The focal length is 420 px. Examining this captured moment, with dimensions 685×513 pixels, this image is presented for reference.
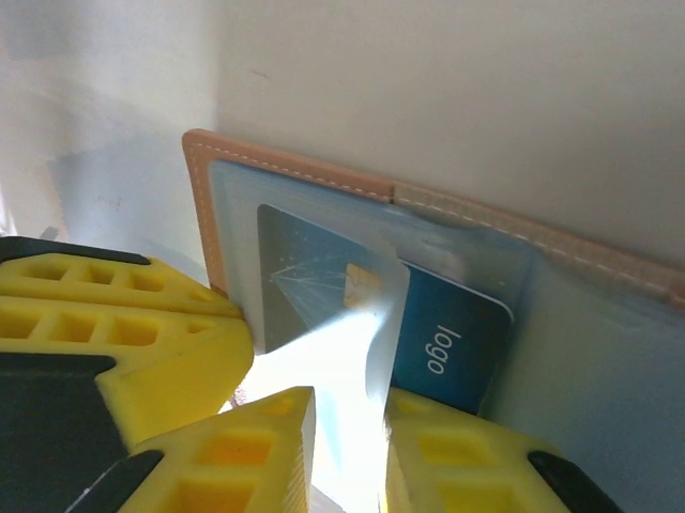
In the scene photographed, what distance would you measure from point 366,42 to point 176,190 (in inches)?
3.22

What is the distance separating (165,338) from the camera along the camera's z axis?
0.318 feet

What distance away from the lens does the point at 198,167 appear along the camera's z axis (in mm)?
107

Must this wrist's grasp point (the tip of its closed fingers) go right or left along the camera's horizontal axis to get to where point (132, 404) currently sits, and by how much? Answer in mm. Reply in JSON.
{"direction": "left", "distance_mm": 44}

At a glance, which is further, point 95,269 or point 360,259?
point 95,269

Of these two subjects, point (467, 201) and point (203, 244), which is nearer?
point (467, 201)

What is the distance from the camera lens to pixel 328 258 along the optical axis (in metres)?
0.084

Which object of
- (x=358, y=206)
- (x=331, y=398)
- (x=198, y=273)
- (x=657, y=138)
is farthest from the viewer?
(x=198, y=273)

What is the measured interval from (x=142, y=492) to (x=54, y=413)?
1.60 inches

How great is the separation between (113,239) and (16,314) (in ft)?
0.306

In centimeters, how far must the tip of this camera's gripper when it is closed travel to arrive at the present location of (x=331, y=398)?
1.1

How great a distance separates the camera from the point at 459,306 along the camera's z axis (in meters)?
0.070

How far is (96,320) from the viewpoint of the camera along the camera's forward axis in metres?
0.097

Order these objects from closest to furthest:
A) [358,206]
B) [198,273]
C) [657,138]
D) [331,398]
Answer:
[657,138]
[358,206]
[331,398]
[198,273]

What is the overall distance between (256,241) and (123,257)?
2.10 inches

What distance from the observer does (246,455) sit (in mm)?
72

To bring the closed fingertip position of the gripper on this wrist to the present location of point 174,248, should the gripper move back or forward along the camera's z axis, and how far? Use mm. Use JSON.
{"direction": "forward", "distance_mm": 51}

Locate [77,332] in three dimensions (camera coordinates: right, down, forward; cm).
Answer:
(-6.0, 1.7, 9.5)

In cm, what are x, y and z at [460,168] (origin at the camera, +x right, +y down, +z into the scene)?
(2.0, -1.4, 6.9)

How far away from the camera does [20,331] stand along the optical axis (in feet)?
0.301

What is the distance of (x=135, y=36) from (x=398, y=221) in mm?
90

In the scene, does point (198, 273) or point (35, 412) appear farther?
point (198, 273)

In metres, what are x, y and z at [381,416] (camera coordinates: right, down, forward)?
(0.009, 0.035, 0.091)

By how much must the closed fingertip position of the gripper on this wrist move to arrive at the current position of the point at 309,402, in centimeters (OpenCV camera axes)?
(-0.8, -0.4, -0.9)

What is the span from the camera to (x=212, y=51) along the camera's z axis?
9.3cm

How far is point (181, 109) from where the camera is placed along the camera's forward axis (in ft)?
0.359
